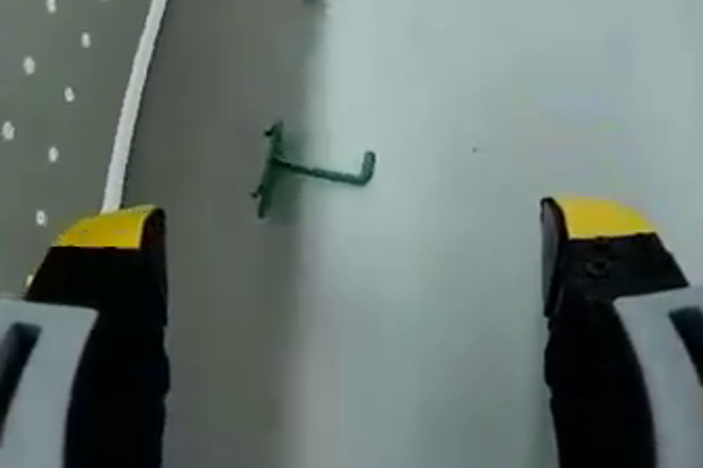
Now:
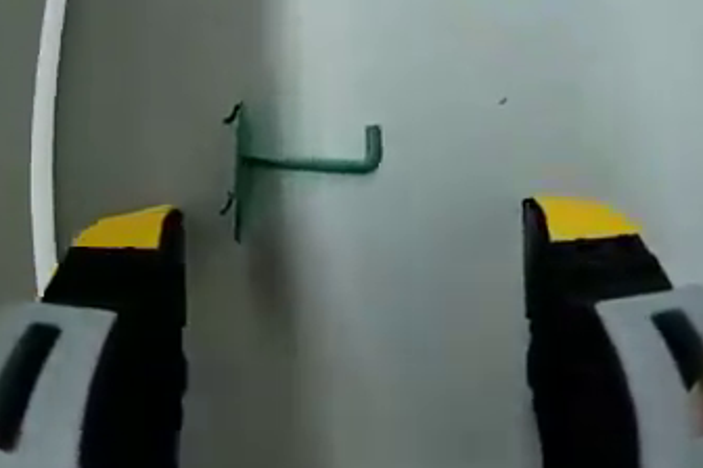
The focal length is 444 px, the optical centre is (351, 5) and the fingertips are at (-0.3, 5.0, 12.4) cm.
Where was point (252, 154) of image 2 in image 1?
[280, 158]
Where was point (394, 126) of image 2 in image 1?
[387, 154]
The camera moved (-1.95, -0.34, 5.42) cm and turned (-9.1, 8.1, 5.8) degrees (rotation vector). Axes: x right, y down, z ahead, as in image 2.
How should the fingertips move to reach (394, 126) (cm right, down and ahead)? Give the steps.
Same point in image 1: (387, 154)
Lens distortion: small
With the camera's turn undone = (387, 154) rotated by (9.1, -8.1, -5.8) degrees = (335, 78)
Parallax in x = 335 - 394 = -59 px
Pixels from centre = 335 - 351 = -16 px
Depth = (focal length * move right - pixels from centre * move ahead) / parallax = (444 * (-1.95) - (-16) * 5.42) / (-59) = (-865.8 - (-86.72)) / (-59) = -779.08 / (-59) = 13.2 cm
Right of the camera = (x - centre x) * depth / focal length = (394 - 351) * 13.2 / 444 = 1.3 cm
Down from the camera = (y - centre y) * depth / focal length = (126 - 5) * 13.2 / 444 = 3.6 cm
Offset = (right, down, depth) - fingertips = (1.3, 3.6, 13.2) - (-0.3, 5.0, 12.4) = (1.6, -1.4, 0.8) cm
Between the fingers? maybe
